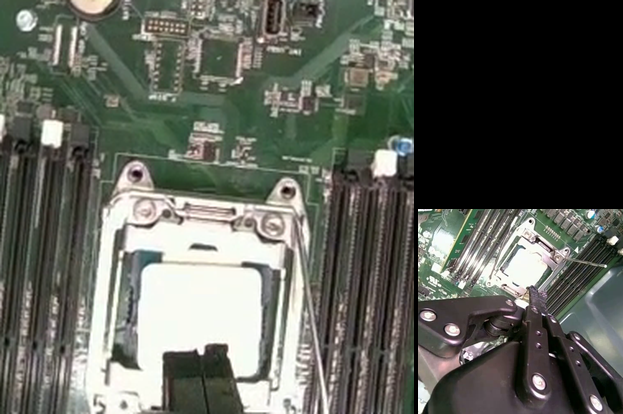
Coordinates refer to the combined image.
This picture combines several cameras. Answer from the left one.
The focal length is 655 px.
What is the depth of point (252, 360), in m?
0.228
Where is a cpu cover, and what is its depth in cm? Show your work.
Pixel: (205, 217)
Opposite edges: (96, 294), (305, 301)
Size in pixels = √((305 - 96)² + (301 - 294)²) = 209 px
Physical size ≈ 7.5 cm
Distance from the camera = focal length × physical size / size in pixels = 655 × 7.5 / 209 = 23.5 cm
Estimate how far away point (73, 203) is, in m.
0.235
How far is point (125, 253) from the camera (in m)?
0.234
